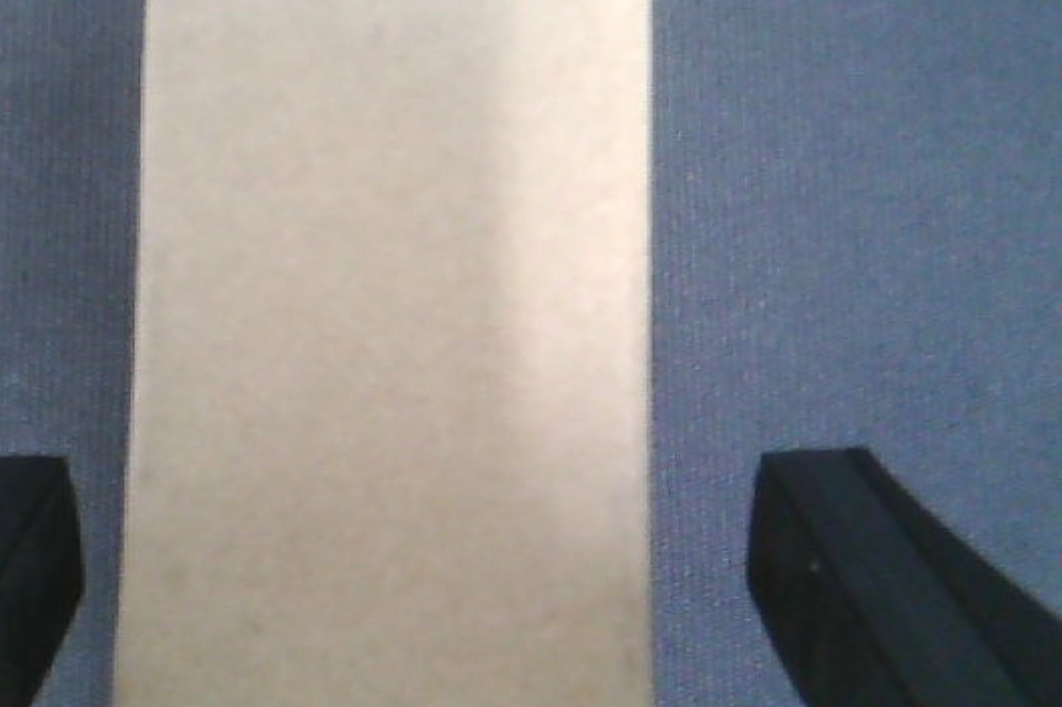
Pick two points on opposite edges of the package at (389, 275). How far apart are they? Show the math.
Physical span ≈ 5.5 cm
Edge pixels: (139, 275), (649, 275)
Apparent span = 649 - 139 = 510 px
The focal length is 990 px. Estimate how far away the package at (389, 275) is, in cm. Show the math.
Depth = focal length × physical span / apparent span = 990 × 5.5 / 510 = 10.7 cm
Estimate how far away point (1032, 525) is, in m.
0.258
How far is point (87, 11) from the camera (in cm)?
25.1
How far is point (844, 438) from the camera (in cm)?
25.6
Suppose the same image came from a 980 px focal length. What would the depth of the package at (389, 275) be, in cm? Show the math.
Depth = focal length × physical span / apparent span = 980 × 5.5 / 510 = 10.6 cm
